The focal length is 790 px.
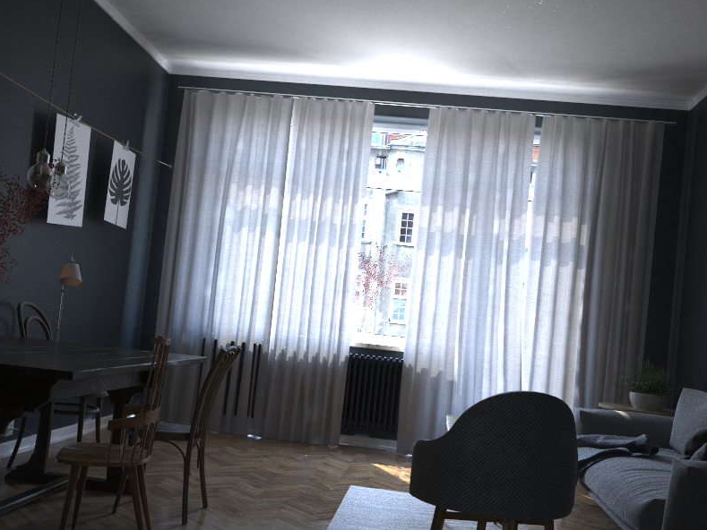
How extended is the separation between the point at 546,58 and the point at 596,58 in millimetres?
343

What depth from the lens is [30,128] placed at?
15.4 feet

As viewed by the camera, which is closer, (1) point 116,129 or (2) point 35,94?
(2) point 35,94

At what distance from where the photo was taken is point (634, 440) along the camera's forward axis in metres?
4.33

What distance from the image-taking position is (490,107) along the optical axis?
654 centimetres

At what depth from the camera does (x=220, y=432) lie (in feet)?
20.9

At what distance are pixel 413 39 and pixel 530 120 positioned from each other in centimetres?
128

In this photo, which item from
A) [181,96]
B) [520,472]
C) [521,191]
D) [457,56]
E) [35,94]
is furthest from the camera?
[181,96]

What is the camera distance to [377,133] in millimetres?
6828

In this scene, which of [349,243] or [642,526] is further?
[349,243]

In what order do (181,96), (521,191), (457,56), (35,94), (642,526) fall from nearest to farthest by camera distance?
(642,526) < (35,94) < (457,56) < (521,191) < (181,96)

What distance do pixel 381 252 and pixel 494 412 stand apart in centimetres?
404

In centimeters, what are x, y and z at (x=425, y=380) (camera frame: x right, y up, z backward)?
(56, -91, -623)

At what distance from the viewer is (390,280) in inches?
264

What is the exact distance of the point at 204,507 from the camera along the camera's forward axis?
390cm

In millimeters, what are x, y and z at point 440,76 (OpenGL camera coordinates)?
(688, 1492, -6333)

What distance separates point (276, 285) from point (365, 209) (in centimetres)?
104

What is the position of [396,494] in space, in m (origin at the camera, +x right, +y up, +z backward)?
(0.25, -1.36, -4.66)

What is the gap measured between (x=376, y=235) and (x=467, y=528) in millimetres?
3200

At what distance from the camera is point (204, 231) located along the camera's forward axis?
6.52m

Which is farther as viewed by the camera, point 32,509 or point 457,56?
point 457,56

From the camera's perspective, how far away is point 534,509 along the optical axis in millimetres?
2781

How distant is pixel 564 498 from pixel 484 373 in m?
3.30
